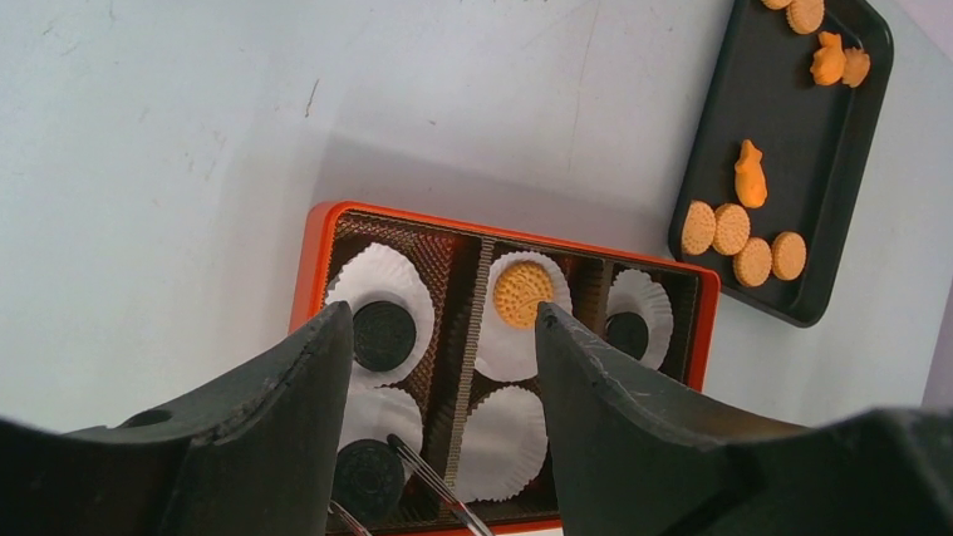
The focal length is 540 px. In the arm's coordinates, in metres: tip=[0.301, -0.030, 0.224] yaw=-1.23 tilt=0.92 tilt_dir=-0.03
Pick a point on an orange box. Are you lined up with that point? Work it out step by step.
Orange box: at (313, 259)
Going straight down, the gripper lands at: (314, 268)
Gap right in the image ≈ 0.002 m
Gap up in the image ≈ 0.005 m
Image right, in the arm's axes = (cos(yaw), sin(yaw)) = (cos(-1.23), sin(-1.23)) = (0.334, -0.942)
Image up, in the arm's axes = (-sin(yaw), cos(yaw)) = (0.942, 0.334)
Move = gap right × image right + gap up × image up = 0.002 × (0.334, -0.942) + 0.005 × (0.942, 0.334) = (0.005, 0.000) m
New position = tip + move = (0.301, -0.030) + (0.005, 0.000) = (0.306, -0.030) m
Length of the move = √(0.005² + 0.000²) = 0.005 m
Lined up (within 0.02 m)? 0.005 < 0.02, so yes
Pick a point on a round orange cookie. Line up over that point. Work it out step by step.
Round orange cookie: at (524, 293)
Going straight down, the gripper lands at: (314, 268)
Gap right in the image ≈ 0.160 m
Gap up in the image ≈ -0.026 m
Image right, in the arm's axes = (cos(yaw), sin(yaw)) = (cos(-1.23), sin(-1.23)) = (0.334, -0.942)
Image up, in the arm's axes = (-sin(yaw), cos(yaw)) = (0.942, 0.334)
Move = gap right × image right + gap up × image up = 0.160 × (0.334, -0.942) + (-0.026) × (0.942, 0.334) = (0.029, -0.159) m
New position = tip + move = (0.301, -0.030) + (0.029, -0.159) = (0.330, -0.189) m
Length of the move = √(0.029² + (-0.159)²) = 0.162 m
Lined up to begin with (within 0.02 m)? 0.162 ≥ 0.02, so no
